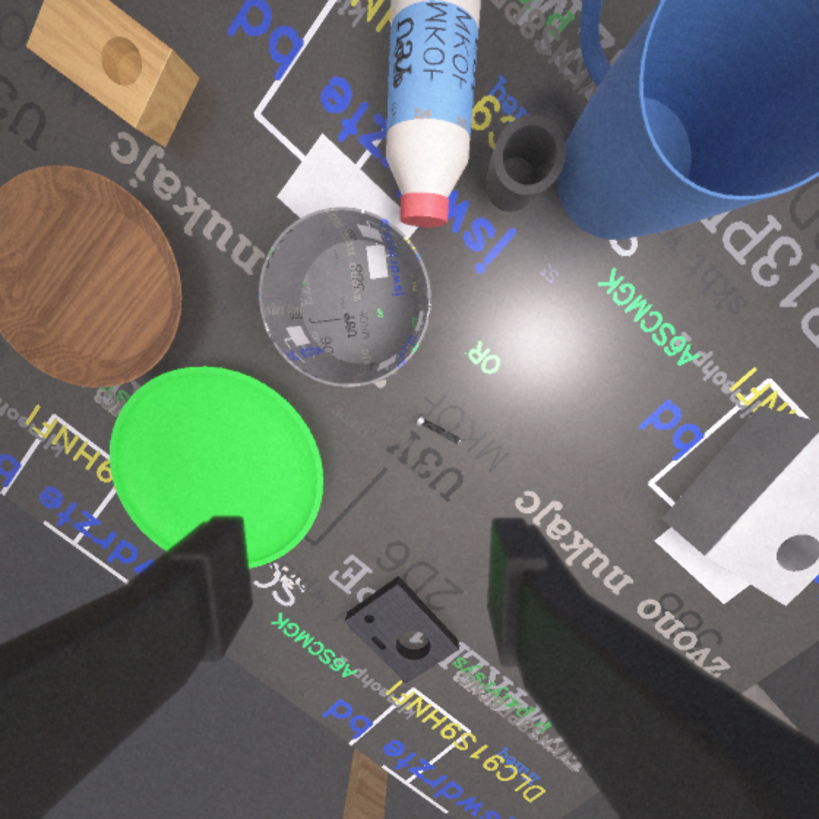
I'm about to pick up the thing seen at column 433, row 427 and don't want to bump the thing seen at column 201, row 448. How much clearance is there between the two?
roughly 7.6 cm

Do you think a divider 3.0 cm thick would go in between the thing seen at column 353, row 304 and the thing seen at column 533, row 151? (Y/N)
Y

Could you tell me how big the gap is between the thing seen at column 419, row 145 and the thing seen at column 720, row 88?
roughly 5.3 cm

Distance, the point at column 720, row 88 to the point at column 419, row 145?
roughly 17.0 cm

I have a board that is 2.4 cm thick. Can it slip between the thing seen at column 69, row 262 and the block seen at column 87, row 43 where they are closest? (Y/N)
Y

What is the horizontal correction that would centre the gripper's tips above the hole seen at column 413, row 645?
roughly 22.8 cm

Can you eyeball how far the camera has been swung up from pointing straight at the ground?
roughly 14 degrees

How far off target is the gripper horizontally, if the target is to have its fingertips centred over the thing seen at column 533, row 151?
roughly 15.1 cm

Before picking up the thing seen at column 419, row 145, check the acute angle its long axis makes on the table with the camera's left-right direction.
roughly 87 degrees

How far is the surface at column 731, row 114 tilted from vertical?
roughly 3 degrees

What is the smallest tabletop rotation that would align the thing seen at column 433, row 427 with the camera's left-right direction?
roughly 29 degrees

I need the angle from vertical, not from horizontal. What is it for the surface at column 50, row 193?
roughly 44 degrees

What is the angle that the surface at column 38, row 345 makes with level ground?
roughly 46 degrees

